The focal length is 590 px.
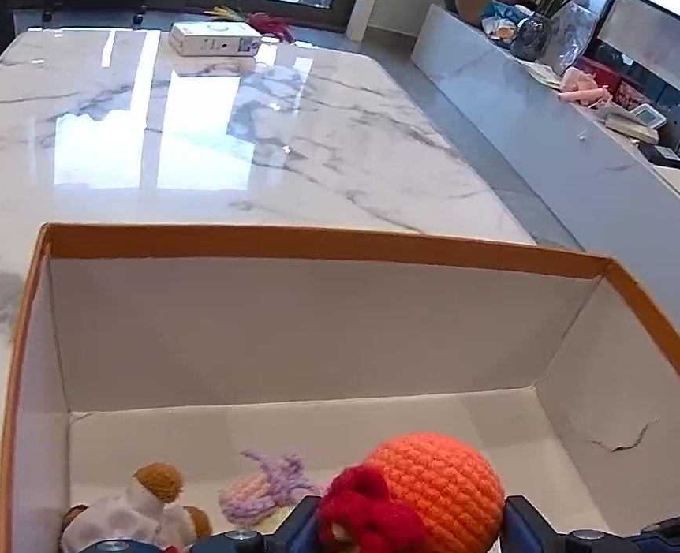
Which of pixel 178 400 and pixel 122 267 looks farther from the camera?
pixel 178 400

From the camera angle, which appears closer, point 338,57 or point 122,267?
point 122,267

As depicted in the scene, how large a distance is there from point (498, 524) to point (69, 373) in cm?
21.0

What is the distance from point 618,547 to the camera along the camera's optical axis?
0.086 meters

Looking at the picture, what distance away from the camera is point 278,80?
73.9 centimetres

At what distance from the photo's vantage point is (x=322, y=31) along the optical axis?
2.706 meters

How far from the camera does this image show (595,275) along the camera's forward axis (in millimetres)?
315

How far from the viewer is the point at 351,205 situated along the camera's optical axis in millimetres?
517

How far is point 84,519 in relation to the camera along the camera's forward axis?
18.6 centimetres

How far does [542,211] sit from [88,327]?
156.1 centimetres

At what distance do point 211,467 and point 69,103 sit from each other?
1.543 ft

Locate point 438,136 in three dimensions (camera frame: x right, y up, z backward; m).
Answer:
(0.119, 0.179, -0.720)

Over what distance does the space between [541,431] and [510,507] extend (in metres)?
0.241

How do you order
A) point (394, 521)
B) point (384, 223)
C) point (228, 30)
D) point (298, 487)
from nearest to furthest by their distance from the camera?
point (394, 521) → point (298, 487) → point (384, 223) → point (228, 30)

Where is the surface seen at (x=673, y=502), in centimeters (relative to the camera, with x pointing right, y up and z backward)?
(17.1, -11.3, -25.2)

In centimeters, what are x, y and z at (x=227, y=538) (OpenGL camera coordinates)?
(-2.2, -4.7, -9.8)

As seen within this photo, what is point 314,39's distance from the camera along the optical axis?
255.4 cm

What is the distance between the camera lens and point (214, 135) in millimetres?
569

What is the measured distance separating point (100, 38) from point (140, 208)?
488 millimetres

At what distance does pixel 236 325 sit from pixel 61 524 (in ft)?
0.389

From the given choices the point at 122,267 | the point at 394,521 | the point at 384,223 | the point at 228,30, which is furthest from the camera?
the point at 228,30

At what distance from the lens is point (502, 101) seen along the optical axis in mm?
1927

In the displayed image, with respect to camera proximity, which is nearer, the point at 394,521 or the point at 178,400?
the point at 394,521
